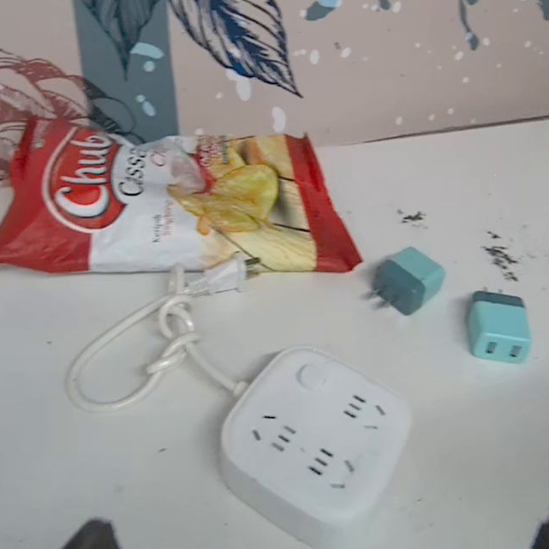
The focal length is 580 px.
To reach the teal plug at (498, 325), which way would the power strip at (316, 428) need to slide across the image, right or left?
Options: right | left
right
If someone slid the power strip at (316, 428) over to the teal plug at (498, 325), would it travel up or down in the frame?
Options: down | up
up
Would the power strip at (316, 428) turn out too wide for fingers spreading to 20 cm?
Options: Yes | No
No
